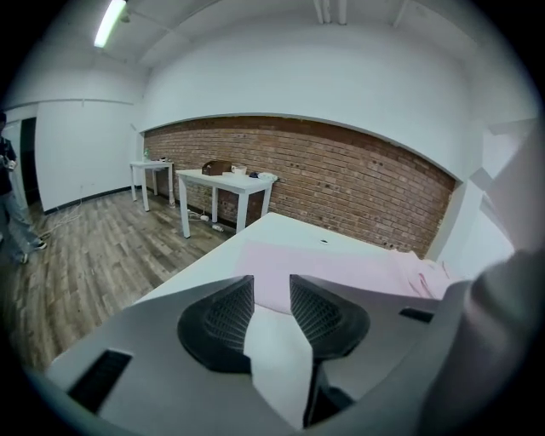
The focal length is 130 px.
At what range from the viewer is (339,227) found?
127.5 centimetres

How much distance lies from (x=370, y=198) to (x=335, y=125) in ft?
2.567

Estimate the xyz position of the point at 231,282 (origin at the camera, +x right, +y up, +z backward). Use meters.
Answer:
(-0.029, -0.048, -0.083)

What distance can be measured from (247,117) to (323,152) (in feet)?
3.004

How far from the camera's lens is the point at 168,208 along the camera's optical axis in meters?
1.830

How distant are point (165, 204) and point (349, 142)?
2.835 meters

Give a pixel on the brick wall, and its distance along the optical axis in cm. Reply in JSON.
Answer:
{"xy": [358, 187], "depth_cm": 110.0}

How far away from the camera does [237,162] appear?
56.27 inches

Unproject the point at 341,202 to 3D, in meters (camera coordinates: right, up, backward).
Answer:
(0.692, 0.123, -1.198)

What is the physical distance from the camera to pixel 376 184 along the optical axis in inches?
40.53

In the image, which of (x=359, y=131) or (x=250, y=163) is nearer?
(x=359, y=131)

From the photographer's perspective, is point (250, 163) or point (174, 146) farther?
point (174, 146)

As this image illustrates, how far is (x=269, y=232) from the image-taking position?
13.02 inches

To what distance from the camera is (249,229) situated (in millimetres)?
324

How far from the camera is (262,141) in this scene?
4.166 feet

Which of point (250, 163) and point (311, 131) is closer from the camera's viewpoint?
point (311, 131)

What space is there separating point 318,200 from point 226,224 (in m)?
1.246

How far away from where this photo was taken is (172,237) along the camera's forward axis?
1265mm
